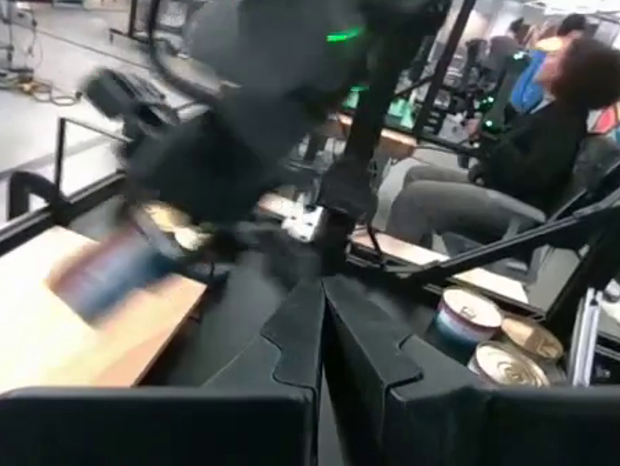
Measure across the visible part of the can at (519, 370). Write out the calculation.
True span ≈ 9.4 cm
Edge pixels: (472, 355), (548, 380)
Span in the image = √((548 - 472)² + (380 - 355)²) = 80 px
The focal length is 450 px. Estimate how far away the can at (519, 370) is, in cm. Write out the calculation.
Depth = focal length × true span / span in the image = 450 × 9.4 / 80 = 52.9 cm
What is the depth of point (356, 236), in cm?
76.9
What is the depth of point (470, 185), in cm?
197.3
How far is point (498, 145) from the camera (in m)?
1.859
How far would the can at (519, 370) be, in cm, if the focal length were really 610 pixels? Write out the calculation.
Depth = focal length × true span / span in the image = 610 × 9.4 / 80 = 71.7 cm
